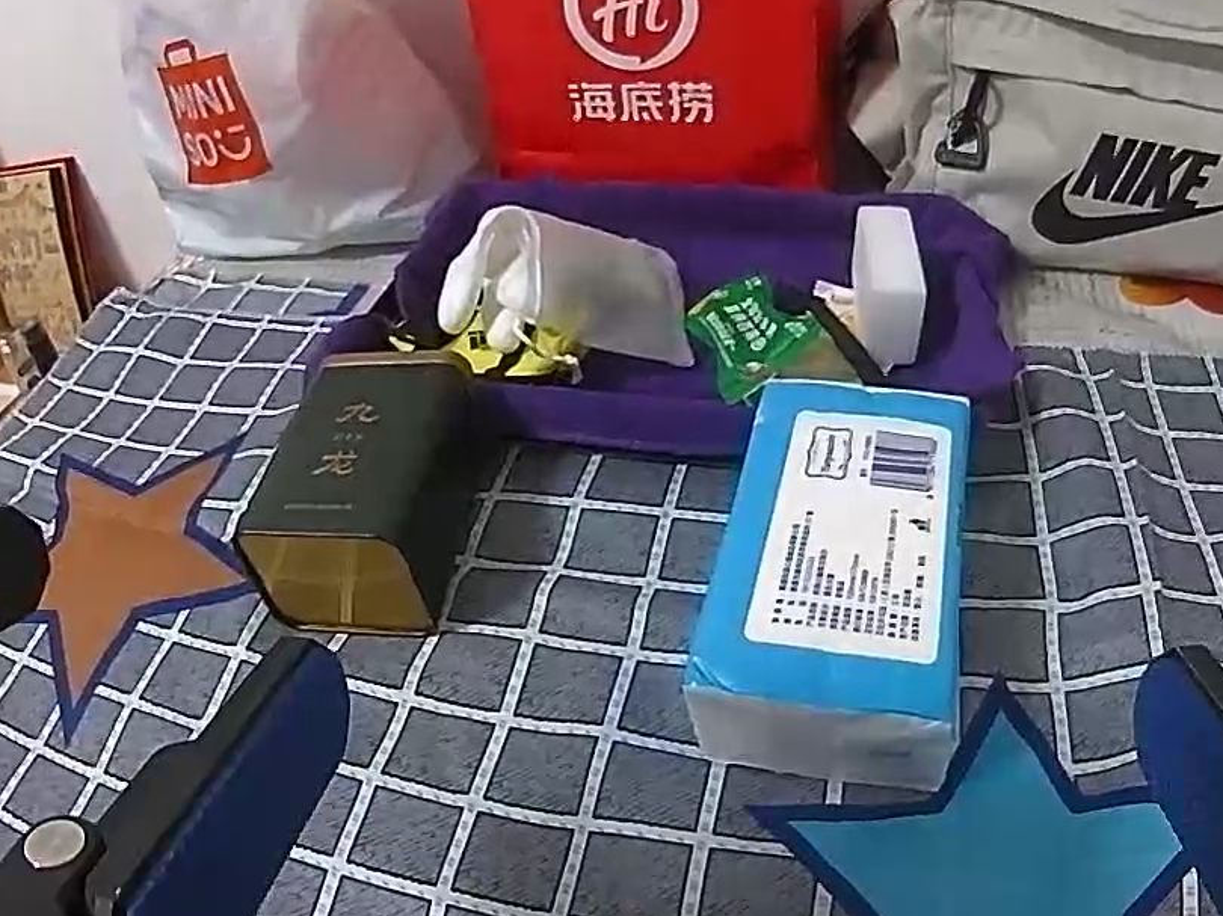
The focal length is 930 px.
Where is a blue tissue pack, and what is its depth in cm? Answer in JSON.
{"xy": [820, 664], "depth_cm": 29.2}
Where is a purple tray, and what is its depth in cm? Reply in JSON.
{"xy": [720, 236], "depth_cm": 59.7}
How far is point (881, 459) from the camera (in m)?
0.363
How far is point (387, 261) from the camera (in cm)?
60.7
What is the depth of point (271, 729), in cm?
8.7
